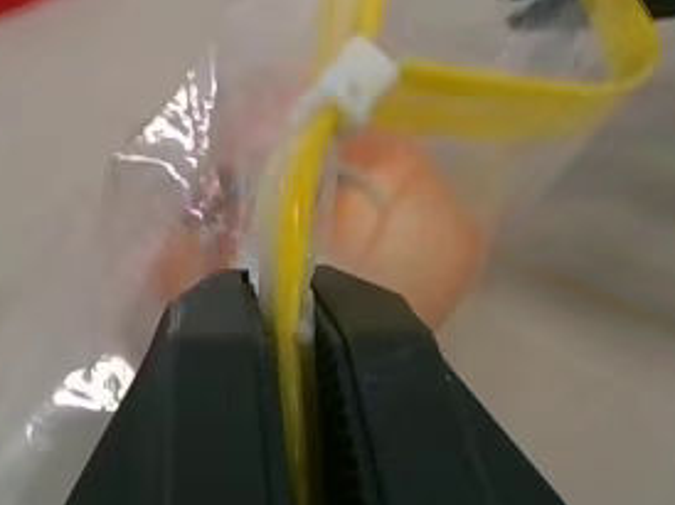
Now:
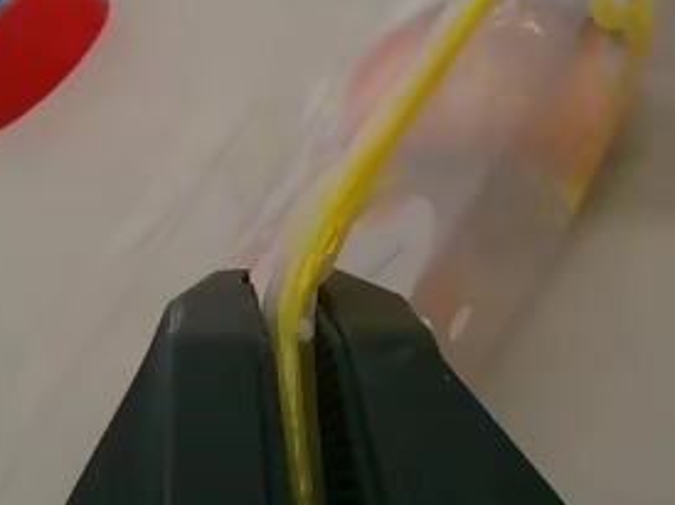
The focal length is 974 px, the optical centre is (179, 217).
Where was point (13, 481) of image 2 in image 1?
out of view
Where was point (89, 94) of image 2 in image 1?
[59, 29]
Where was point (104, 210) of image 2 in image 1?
[60, 144]
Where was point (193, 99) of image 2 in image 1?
[175, 69]
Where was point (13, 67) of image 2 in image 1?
out of view
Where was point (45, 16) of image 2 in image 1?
out of view
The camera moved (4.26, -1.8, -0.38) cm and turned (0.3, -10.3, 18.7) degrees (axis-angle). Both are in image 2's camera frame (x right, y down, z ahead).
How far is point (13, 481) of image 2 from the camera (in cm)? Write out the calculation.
Match in image 1: out of view, so can't triangulate
Depth by eye ≈ 29.5 cm
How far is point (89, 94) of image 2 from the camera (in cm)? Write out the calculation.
Match in image 1: (59, 29)
Lens distortion: small
With the camera's turn undone = (59, 29) rotated by (-0.3, 10.3, -18.7) degrees = (179, 56)
Shift in x = 179 − 89 = 90 px
Pixels from centre = 179 − 179 = 0 px
Depth = (focal length × move right − pixels from centre × move ahead) / shift = (974 × 4.26 − 0 × (-0.38)) / 90 = (4149.24 − 0) / 90 = 4149.24 / 90 = 46.1 cm
